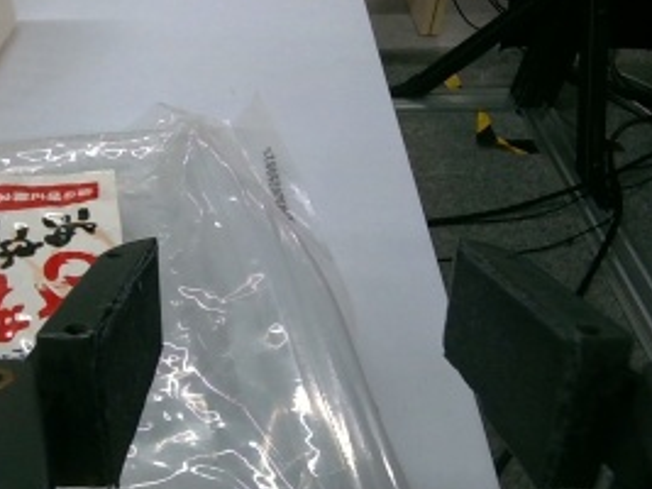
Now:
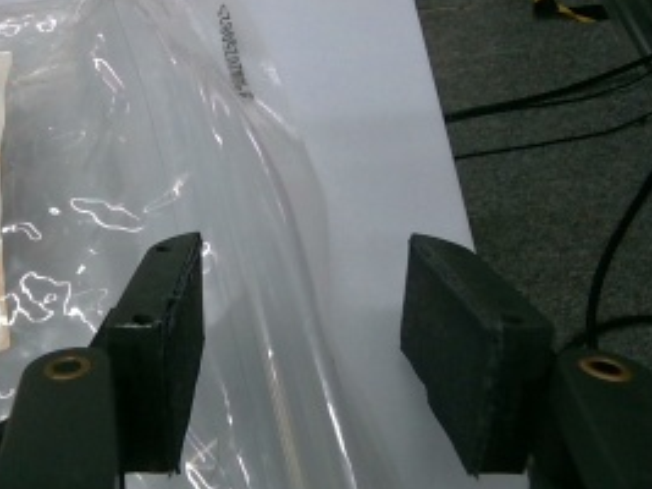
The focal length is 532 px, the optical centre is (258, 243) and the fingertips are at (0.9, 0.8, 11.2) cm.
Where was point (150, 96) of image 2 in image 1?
[225, 212]
